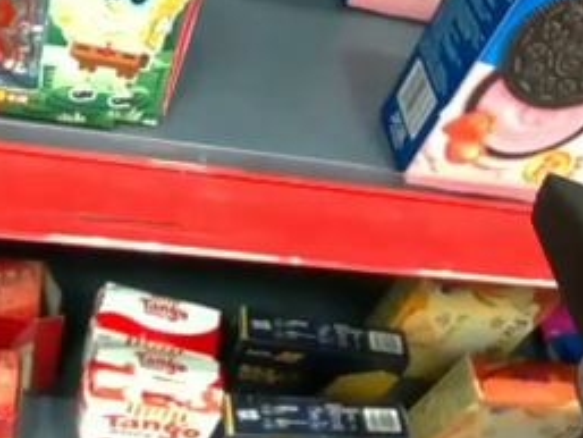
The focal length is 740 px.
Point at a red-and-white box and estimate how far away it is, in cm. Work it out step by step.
Position in the image: (153, 366)
Opposite edges: (82, 379), (224, 396)
Size in the image = √((224 - 82)² + (396 - 379)²) = 143 px
Real size ≈ 10.7 cm
Distance = focal length · real size / size in the image = 740 · 10.7 / 143 = 55.4 cm
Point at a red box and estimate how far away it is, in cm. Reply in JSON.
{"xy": [3, 307], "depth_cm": 58.6}
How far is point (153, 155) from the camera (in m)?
0.322
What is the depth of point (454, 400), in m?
0.655
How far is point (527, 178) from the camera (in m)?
0.346
